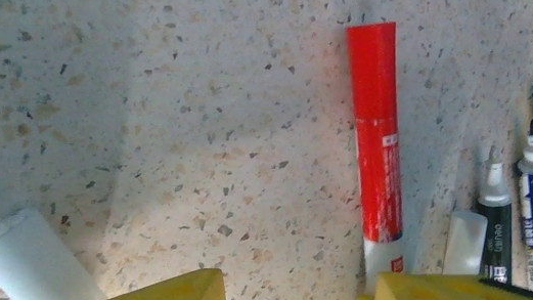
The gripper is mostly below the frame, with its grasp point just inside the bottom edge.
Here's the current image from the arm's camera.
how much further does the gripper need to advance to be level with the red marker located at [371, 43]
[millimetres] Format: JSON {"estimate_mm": 63}
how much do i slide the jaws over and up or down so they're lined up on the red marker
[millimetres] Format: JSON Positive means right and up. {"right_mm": 23, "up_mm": 44}
